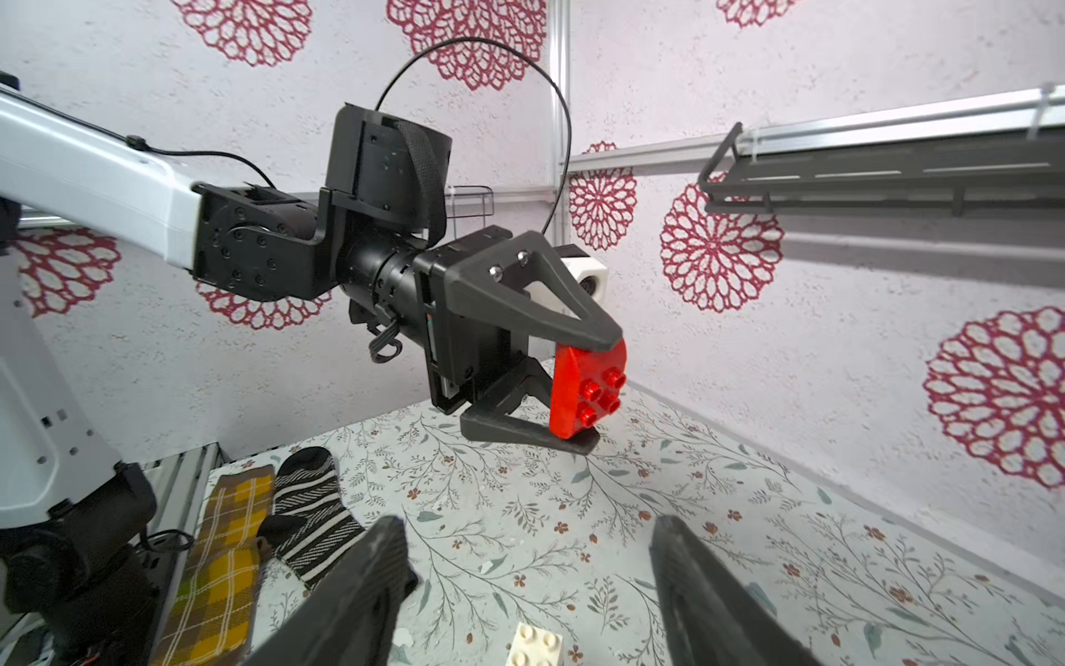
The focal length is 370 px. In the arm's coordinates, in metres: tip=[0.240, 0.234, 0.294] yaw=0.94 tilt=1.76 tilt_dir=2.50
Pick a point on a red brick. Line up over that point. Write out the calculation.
Red brick: pixel (587, 392)
Going straight down, the gripper lands: below the picture
Gap right in the picture: about 0.027 m
Gap up in the picture: about 0.088 m
Picture right, in the arm's axes = (cos(yaw), sin(yaw)) = (cos(0.94), sin(0.94)) = (0.590, 0.808)
Picture up, in the arm's axes = (-sin(yaw), cos(yaw)) = (-0.808, 0.590)
Move = gap right * picture right + gap up * picture up = 0.027 * (0.590, 0.808) + 0.088 * (-0.808, 0.590) = (-0.055, 0.074) m
Goal = tip + move = (0.240, 0.234) + (-0.055, 0.074) = (0.185, 0.308) m
Length of the move = sqrt((-0.055)^2 + 0.074^2) = 0.092 m
Lined up before moving (within 0.02 m)? 0.092 >= 0.02, so no
